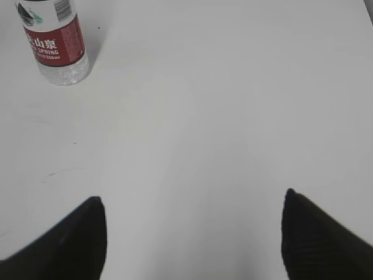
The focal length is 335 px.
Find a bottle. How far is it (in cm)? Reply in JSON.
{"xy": [51, 37], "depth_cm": 38.8}
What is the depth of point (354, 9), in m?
0.610
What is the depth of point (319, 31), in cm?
56.4
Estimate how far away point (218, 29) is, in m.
0.552
